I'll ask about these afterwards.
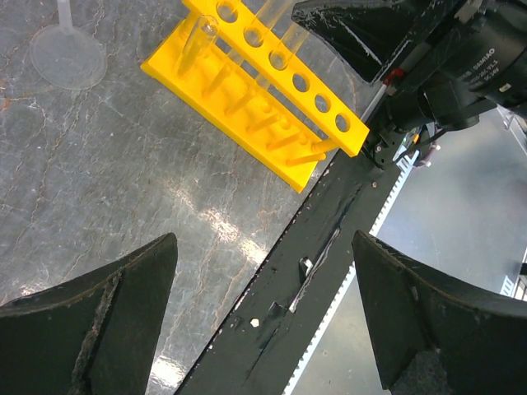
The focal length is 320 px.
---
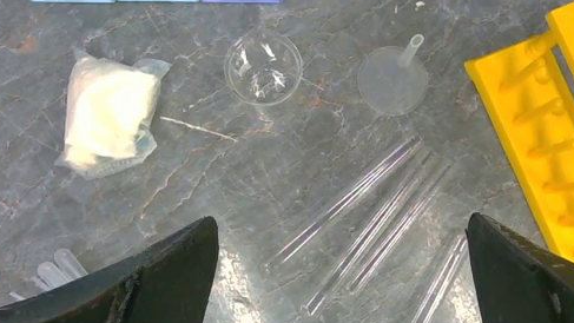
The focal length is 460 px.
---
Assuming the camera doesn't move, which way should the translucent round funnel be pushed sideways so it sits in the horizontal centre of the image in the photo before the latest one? right
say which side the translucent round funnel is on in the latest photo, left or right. right
